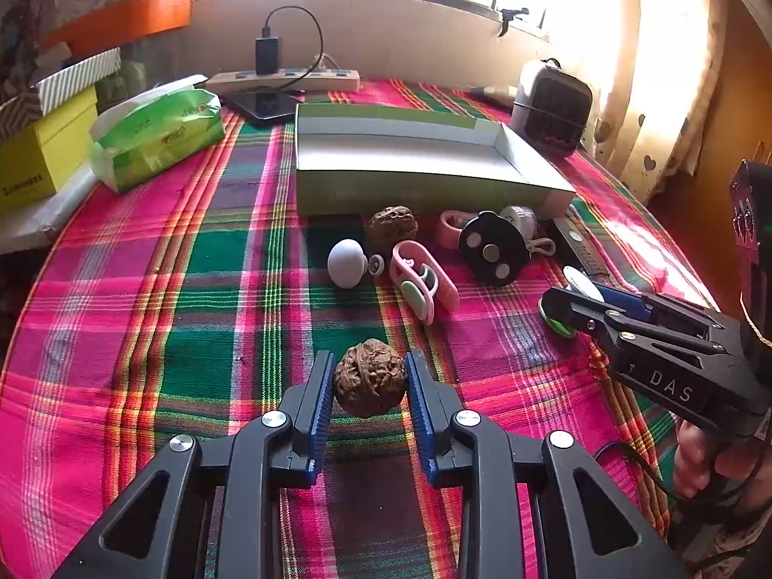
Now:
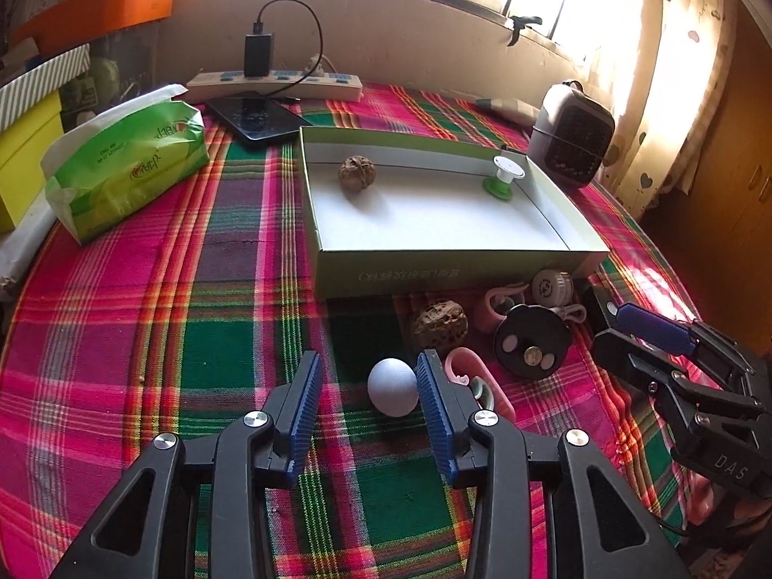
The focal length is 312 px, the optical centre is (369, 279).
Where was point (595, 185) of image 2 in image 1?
[584, 156]
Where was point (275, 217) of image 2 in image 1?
[274, 168]
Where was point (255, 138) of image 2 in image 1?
[264, 118]
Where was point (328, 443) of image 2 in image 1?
[291, 309]
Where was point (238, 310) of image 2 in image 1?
[238, 224]
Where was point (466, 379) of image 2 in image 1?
[411, 262]
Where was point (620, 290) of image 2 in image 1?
[598, 236]
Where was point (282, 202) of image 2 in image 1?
[282, 159]
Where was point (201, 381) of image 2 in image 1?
[203, 267]
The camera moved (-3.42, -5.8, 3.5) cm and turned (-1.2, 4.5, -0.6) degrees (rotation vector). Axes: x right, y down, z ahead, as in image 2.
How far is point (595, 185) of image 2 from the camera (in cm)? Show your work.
In image 1: (584, 156)
Lens distortion: too large to triangulate
Depth ≈ 42.4 cm
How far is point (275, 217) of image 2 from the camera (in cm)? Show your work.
In image 1: (274, 168)
Lens distortion: too large to triangulate
Depth ≈ 19.9 cm
